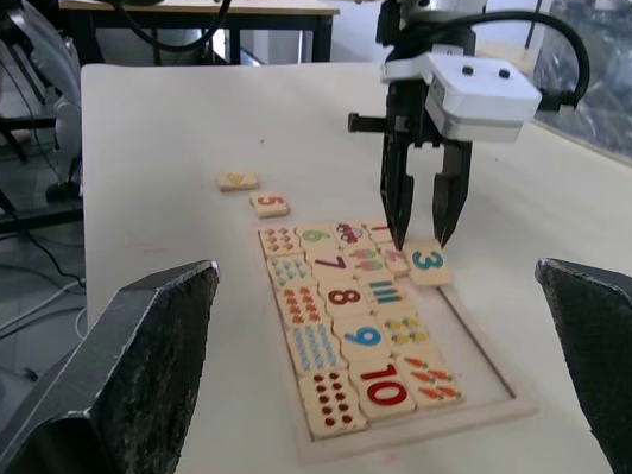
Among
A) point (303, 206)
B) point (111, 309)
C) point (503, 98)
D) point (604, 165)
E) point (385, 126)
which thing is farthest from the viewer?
point (604, 165)

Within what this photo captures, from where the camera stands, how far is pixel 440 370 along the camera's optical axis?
0.254 meters

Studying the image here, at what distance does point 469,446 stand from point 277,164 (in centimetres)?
33.0

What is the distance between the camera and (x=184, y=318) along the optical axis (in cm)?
8.4

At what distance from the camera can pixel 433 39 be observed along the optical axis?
0.263m

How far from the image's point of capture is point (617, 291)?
0.074m

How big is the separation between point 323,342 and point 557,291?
18.7 cm

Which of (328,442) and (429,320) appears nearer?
(328,442)

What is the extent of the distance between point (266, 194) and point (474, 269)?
0.189m

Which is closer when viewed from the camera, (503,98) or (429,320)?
(503,98)

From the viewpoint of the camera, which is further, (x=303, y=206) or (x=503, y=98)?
(x=303, y=206)

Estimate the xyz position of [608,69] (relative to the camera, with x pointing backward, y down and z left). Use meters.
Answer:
(-0.529, -0.198, -0.346)

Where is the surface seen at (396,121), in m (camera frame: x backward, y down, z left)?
(-0.304, -0.076, -0.053)

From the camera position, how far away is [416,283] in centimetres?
31.4

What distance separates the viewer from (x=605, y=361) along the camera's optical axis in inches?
2.95

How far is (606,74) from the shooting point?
20.97 inches

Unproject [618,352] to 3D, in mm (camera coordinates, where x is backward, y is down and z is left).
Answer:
(-72, 19, -49)

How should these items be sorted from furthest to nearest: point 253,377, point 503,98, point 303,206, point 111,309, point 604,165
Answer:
point 604,165 → point 303,206 → point 253,377 → point 503,98 → point 111,309

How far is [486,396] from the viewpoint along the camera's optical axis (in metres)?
0.243

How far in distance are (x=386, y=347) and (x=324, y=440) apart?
0.223ft

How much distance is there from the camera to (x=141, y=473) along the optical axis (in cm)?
6.5

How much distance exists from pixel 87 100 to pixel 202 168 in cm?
26.2
